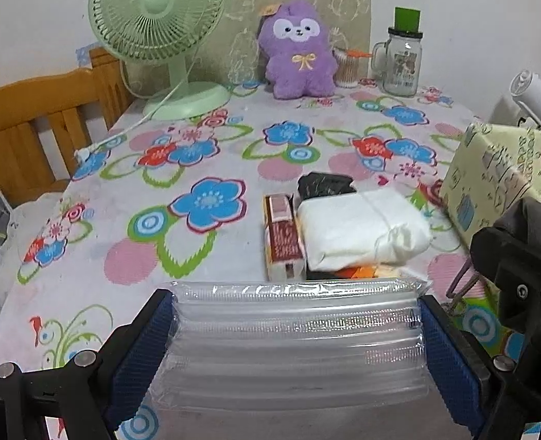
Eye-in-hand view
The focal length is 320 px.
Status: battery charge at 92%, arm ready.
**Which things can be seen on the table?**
A fan, a purple plush toy, a glass jar, a small brown box, a crumpled white item, a dark item, a patterned box and a floral tablecloth.

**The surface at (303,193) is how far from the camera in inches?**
11.1 inches.

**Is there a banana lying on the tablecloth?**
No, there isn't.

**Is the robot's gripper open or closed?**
Open.

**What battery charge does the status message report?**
92%

